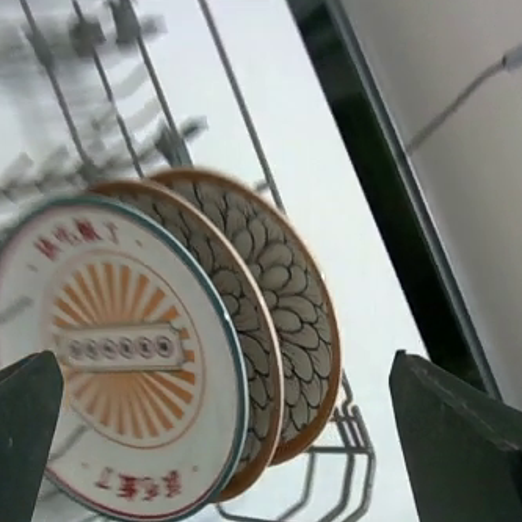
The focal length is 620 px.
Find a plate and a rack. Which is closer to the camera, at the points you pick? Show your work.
Plate: pixel (93, 282), depth: about 35.7 cm
Rack: pixel (54, 14), depth: about 50.6 cm
Depths: 35.7 < 50.6
Closer to the camera: plate
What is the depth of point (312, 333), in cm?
34.8
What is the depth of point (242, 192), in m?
0.353
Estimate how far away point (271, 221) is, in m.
0.347
